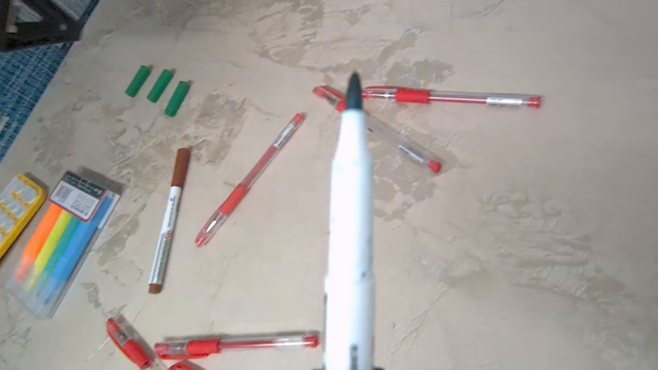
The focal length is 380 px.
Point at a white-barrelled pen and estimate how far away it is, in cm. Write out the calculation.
Pixel: (349, 271)
Endpoints: (326, 296), (374, 297)
Span in pixels = sqrt((374 - 326)^2 + (297 - 296)^2) = 48 px
Real span: about 1.0 cm
Distance = focal length * real span / span in pixels = 380 * 1.0 / 48 = 7.9 cm
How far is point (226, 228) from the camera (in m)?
0.36
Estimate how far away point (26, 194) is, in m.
0.48
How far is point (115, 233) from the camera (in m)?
0.41
